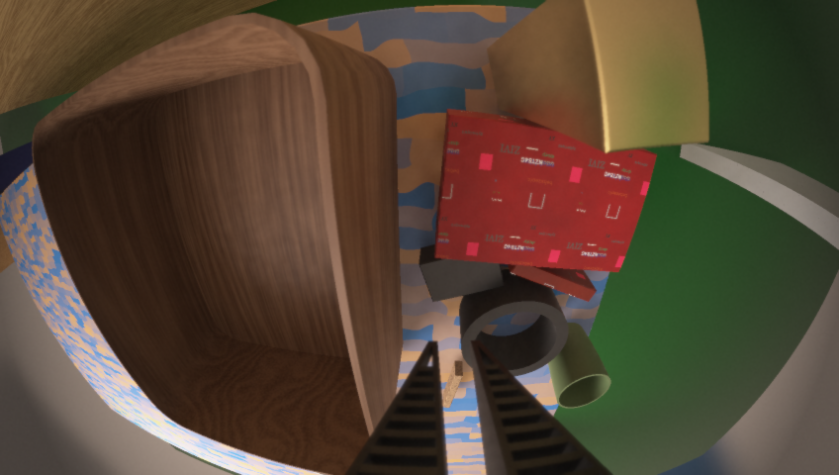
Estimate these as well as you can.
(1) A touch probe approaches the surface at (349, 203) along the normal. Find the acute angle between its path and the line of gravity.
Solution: about 90°
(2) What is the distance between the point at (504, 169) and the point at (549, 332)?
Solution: about 17.6 cm
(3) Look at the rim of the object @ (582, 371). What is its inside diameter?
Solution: about 5.3 cm
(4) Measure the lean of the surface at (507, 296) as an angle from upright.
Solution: about 0°
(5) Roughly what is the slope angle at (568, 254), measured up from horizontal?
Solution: about 0°
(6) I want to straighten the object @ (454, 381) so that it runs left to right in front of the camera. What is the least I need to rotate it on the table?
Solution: about 82°
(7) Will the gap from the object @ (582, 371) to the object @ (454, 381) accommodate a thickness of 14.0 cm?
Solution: no
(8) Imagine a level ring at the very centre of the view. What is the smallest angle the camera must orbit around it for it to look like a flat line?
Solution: about 63°
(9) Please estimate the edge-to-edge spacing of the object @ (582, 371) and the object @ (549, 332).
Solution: about 1.1 cm
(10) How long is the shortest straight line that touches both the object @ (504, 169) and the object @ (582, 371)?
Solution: about 9.9 cm
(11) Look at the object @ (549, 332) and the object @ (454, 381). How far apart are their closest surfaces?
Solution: about 3.9 cm
